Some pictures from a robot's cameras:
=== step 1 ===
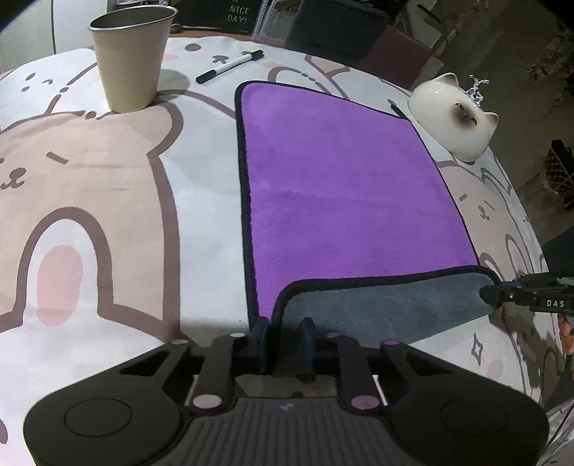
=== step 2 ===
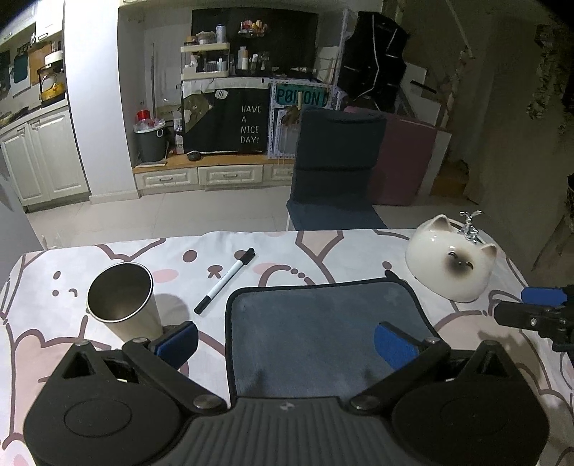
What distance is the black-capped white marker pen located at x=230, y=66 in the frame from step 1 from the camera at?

28.1 cm.

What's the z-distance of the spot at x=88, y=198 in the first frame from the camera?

16.3 cm.

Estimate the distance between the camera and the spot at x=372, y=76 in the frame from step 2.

140.8 cm.

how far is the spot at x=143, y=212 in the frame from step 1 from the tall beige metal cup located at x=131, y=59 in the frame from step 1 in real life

14.3 cm.

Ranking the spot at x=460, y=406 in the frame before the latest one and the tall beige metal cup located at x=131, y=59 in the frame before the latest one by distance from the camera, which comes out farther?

The tall beige metal cup located at x=131, y=59 in the frame before the latest one.

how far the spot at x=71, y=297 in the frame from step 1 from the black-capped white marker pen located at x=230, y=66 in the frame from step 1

32.5 cm.

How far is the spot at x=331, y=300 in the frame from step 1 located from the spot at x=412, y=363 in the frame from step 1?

9.7 cm.

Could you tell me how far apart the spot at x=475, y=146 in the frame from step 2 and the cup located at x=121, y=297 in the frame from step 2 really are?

330.4 cm.

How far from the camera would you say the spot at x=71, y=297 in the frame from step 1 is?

13.4 cm.

